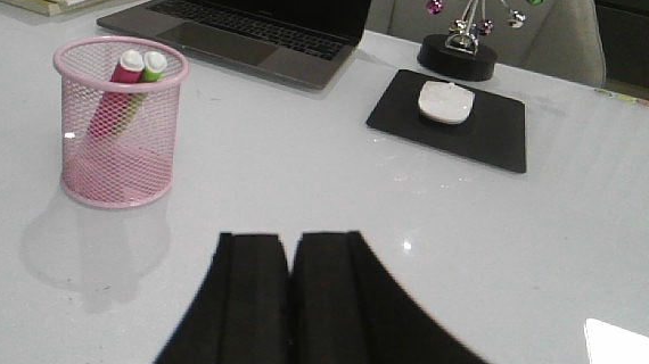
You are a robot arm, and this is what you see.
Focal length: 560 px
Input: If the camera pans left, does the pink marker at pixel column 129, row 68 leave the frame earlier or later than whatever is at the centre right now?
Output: later
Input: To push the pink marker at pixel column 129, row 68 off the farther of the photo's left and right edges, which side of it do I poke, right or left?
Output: left
